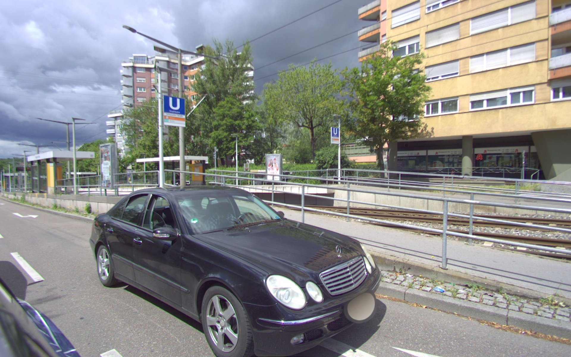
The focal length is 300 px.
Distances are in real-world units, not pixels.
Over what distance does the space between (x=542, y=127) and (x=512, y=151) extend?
4.59 m

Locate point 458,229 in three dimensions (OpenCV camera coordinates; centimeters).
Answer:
(457, 130, 765)

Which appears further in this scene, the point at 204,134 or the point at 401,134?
the point at 204,134

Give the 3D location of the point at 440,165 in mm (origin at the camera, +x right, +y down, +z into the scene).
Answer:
(14697, -1037, 27393)

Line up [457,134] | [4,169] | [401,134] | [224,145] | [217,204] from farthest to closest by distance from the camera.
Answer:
[4,169] → [224,145] → [401,134] → [457,134] → [217,204]

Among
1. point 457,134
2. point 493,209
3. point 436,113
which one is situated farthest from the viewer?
point 436,113

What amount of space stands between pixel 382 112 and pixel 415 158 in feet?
24.2

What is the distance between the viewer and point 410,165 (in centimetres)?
2897

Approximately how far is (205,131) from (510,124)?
46.7 meters

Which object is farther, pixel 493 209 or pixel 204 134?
pixel 204 134

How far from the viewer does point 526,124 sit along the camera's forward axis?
66.1 feet

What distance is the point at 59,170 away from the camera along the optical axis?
771 inches

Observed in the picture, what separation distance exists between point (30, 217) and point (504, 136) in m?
32.4

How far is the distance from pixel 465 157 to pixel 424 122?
409 cm

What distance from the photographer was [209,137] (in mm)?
57787

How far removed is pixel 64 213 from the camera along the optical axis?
15.0 meters

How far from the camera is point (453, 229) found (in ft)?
25.1

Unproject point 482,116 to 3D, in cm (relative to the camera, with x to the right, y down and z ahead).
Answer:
(1488, -434, 2189)

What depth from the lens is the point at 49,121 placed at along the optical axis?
3777 centimetres

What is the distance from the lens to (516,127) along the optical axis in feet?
67.2

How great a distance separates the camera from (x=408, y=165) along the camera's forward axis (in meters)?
29.0

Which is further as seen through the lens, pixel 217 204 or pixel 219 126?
pixel 219 126

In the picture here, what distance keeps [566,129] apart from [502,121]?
141 inches
